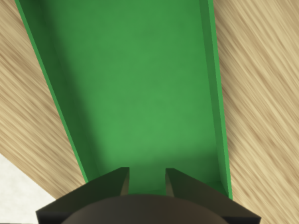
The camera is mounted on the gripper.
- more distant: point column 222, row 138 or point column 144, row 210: point column 222, row 138
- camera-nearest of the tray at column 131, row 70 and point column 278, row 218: the tray at column 131, row 70
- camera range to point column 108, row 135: 0.284 metres
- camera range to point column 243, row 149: 0.284 metres
